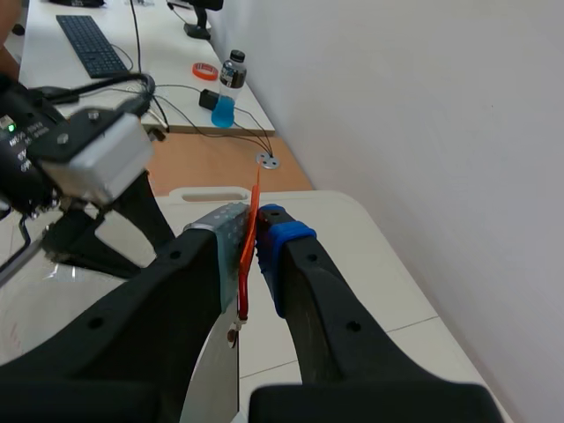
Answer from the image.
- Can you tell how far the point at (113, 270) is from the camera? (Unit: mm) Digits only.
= 234
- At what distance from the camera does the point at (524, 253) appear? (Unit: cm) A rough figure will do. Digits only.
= 53
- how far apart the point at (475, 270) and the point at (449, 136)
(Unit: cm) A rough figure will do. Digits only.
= 24
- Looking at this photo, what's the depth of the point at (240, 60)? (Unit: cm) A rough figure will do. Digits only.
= 93
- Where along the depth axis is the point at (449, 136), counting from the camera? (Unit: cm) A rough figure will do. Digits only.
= 62
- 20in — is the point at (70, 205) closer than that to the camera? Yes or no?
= yes
